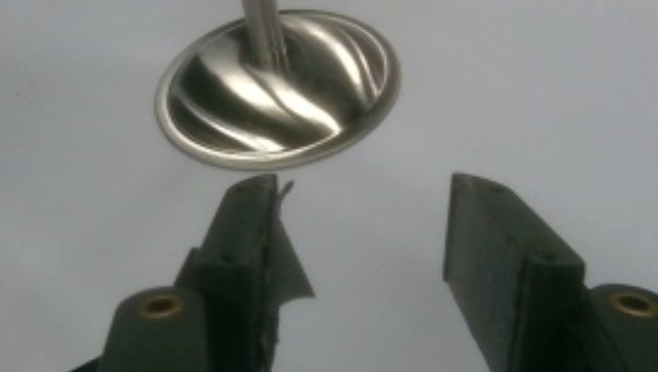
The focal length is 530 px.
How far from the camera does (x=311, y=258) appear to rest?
245mm

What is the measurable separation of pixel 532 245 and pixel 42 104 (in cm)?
33.6

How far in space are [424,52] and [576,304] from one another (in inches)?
11.03

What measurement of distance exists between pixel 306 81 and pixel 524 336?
24.9cm

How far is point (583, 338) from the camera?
0.07 metres

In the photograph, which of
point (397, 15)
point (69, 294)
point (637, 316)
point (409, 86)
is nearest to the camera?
point (637, 316)

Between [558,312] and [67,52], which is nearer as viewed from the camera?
[558,312]

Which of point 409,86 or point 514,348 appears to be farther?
point 409,86

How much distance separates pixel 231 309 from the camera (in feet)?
0.23

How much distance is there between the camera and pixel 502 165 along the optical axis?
270mm

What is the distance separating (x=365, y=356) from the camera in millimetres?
215

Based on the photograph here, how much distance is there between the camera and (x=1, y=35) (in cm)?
38.0

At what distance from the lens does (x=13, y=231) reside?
269 mm

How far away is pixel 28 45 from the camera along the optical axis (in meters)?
0.37

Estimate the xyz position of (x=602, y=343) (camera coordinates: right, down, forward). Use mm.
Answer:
(31, 18, 62)

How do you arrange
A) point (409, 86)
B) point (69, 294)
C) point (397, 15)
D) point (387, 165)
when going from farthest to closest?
point (397, 15)
point (409, 86)
point (387, 165)
point (69, 294)

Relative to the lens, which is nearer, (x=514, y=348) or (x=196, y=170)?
(x=514, y=348)

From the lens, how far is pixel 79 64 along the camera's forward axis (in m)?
0.35

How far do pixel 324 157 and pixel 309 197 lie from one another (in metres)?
0.03

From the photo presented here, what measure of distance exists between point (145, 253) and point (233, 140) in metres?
0.08

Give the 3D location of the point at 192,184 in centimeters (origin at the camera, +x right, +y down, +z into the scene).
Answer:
(-7.2, -0.1, 27.9)

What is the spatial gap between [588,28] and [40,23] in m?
0.38

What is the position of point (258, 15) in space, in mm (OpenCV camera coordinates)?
(-37, -89, 275)
